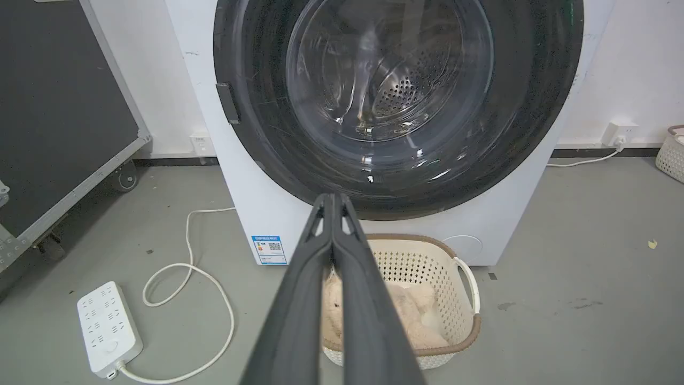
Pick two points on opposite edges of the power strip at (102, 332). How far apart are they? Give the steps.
Real span ≈ 10.9 cm
Endpoints: (84, 340), (132, 321)
Apparent span = √((132 - 84)² + (340 - 321)²) = 52 px
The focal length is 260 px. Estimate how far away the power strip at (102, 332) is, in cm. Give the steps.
Distance from the camera = focal length · real span / apparent span = 260 · 10.9 / 52 = 54.5 cm
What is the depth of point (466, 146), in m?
0.42
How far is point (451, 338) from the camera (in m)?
0.48
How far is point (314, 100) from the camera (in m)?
0.44
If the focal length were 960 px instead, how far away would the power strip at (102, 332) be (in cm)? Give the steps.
Distance from the camera = focal length · real span / apparent span = 960 · 10.9 / 52 = 201.2 cm
